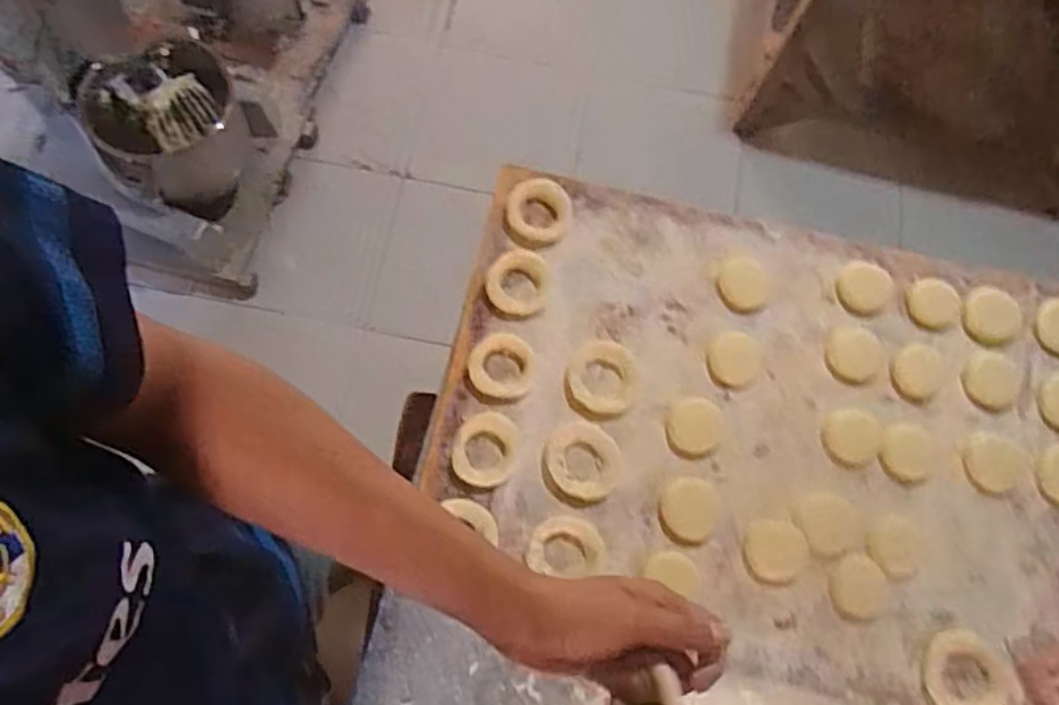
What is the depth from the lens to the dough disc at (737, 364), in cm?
69.7
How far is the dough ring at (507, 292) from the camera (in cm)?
71.2
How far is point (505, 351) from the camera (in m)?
0.684
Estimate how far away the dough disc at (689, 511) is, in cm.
65.8
